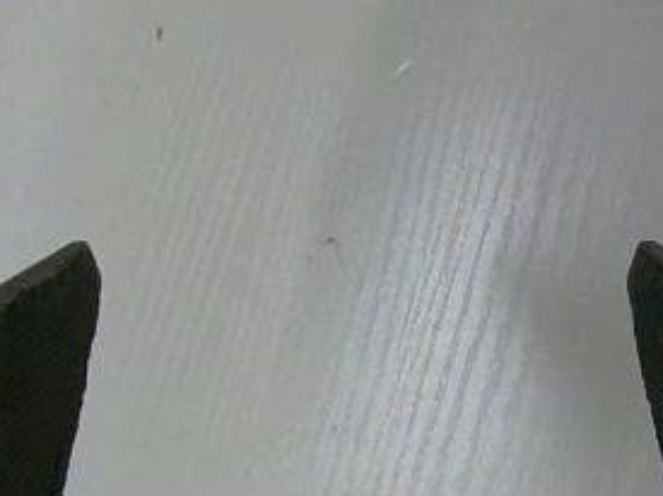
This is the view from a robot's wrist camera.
The spot at (358, 400) appears at a camera distance of 23.9 cm.
From the spot at (326, 306) to the spot at (92, 239) it is 8.0 cm.
The z-distance from the camera to the spot at (618, 51) is 20.8 cm.
The nearer to the camera, of the spot at (92, 239) and the spot at (505, 492), is the spot at (505, 492).
